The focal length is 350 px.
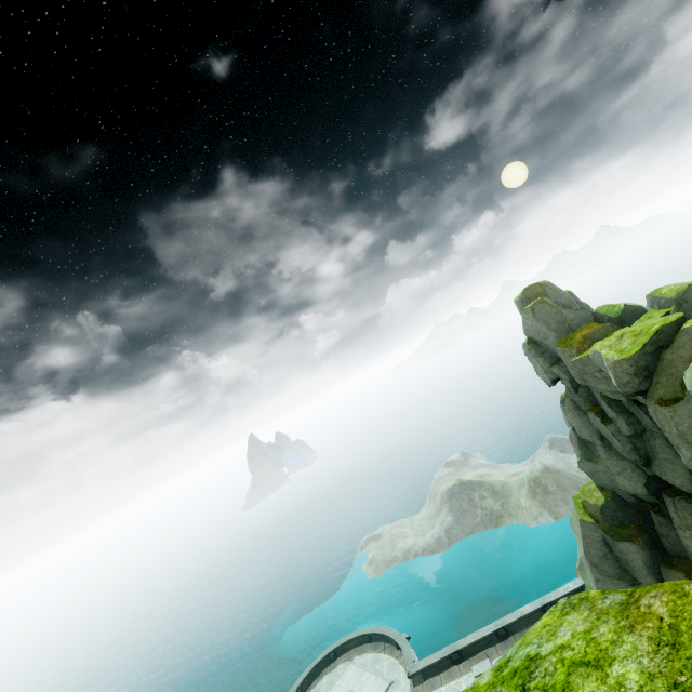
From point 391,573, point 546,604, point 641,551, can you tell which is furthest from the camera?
point 391,573

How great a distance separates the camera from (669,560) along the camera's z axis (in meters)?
20.2

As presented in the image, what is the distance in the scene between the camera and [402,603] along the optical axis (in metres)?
54.2

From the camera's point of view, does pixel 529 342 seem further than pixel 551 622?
Yes

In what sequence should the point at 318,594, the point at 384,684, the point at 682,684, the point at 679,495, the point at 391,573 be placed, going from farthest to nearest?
the point at 318,594 → the point at 391,573 → the point at 384,684 → the point at 679,495 → the point at 682,684

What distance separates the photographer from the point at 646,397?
14586 mm

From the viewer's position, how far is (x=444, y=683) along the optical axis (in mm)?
23859

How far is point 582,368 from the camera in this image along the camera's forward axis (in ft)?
55.7

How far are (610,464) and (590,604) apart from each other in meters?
24.9

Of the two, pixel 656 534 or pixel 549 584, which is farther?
pixel 549 584

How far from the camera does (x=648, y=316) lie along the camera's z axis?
15.9m

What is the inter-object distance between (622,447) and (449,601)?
149ft

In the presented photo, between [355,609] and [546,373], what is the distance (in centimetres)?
5735

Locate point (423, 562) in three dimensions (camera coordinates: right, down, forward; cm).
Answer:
(1304, 3658, 5838)

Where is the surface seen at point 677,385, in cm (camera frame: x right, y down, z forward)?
(1226, 146, 1280)

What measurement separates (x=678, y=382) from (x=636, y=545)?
46.8ft

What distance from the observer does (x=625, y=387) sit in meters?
13.9

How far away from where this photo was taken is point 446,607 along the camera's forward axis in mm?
50000

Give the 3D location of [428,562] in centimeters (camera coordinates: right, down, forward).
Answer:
(1381, 3618, 5775)

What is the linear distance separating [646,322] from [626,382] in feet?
11.7

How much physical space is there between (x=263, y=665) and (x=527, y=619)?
61087mm

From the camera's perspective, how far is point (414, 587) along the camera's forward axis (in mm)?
55688

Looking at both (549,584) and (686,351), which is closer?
(686,351)
